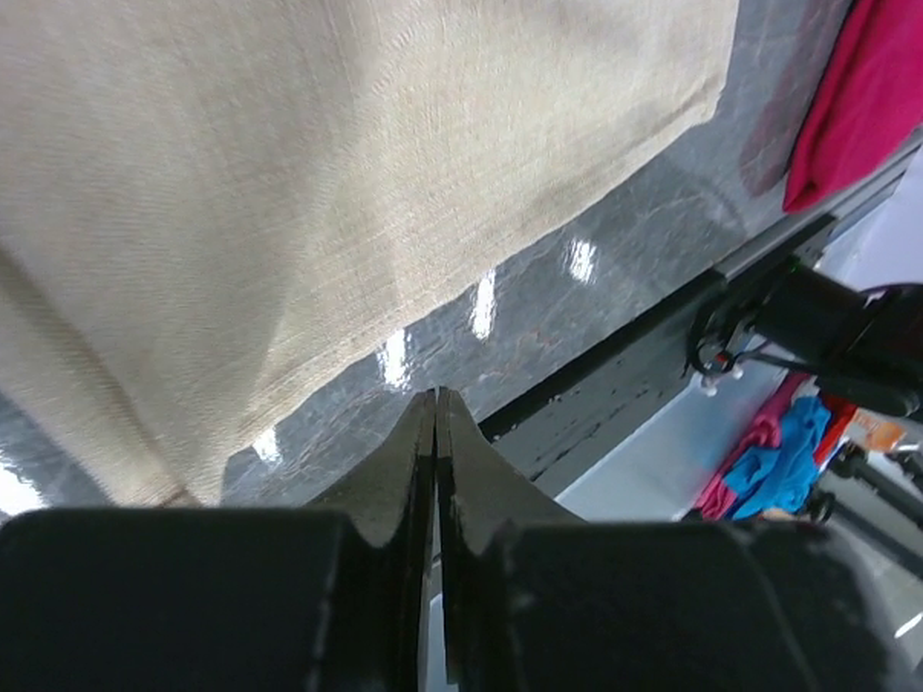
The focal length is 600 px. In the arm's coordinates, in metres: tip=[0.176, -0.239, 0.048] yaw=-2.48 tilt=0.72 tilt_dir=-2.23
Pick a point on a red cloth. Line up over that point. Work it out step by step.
Red cloth: pixel (867, 109)
Where the gripper would land: (338, 315)
Gap right in the picture ≈ 0.326 m
Gap up in the picture ≈ -0.014 m, after correcting for the viewing angle (in raw pixels, the point is above the landing spot)
Picture right, in the arm's axes = (cos(yaw), sin(yaw)) = (cos(-2.48), sin(-2.48)) = (-0.789, -0.614)
Picture up, in the arm's axes = (-sin(yaw), cos(yaw)) = (0.614, -0.789)
Move = gap right · picture right + gap up · picture up = 0.326 · (-0.789, -0.614) + (-0.014) · (0.614, -0.789) = (-0.266, -0.189) m
New position = tip + move = (0.176, -0.239) + (-0.266, -0.189) = (-0.090, -0.428) m
Length of the move = √((-0.266)² + (-0.189)²) = 0.326 m
Already lined up (within 0.02 m)? 0.326 ≥ 0.02, so no
